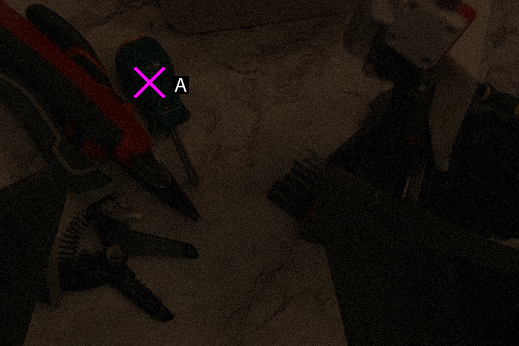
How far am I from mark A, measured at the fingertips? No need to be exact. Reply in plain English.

Mark A lies roughly 0.12 m from the fingertips.

